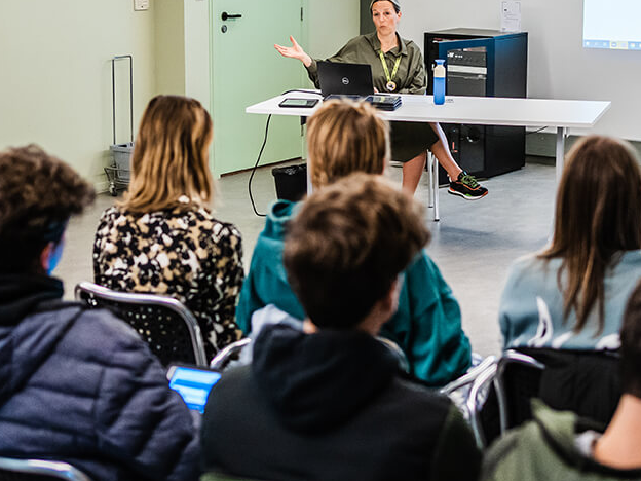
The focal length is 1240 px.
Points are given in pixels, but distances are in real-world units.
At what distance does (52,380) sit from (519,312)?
1.00 metres

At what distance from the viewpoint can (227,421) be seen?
184cm

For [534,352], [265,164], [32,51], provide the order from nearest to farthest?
[534,352] < [32,51] < [265,164]

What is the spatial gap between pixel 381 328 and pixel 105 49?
5.36 metres

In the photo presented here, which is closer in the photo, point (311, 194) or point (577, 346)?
point (311, 194)

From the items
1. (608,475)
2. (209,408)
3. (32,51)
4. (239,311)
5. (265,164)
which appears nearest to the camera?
(608,475)

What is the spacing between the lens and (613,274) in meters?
2.53

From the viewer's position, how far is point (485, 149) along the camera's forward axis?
8275 millimetres

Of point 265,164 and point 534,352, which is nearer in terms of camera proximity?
point 534,352

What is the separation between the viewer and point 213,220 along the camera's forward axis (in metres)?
3.23

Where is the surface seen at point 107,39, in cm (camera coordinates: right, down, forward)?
(-130, -123, 781)

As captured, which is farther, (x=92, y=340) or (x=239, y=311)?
(x=239, y=311)

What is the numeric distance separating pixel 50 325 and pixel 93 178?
5.90 metres

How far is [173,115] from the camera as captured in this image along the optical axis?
10.6 feet

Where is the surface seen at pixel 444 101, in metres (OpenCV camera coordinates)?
(0.67, -0.75, 6.68)

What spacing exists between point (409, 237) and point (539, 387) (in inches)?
27.0

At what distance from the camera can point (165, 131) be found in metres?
3.23

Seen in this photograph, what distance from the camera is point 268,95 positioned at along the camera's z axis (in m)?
8.73

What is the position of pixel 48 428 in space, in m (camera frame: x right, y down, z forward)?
(-0.45, 0.31, 2.11)

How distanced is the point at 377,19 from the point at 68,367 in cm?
512

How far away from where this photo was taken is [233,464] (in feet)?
6.00

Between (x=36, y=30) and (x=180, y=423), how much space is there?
5.63m

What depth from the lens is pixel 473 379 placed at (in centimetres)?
279
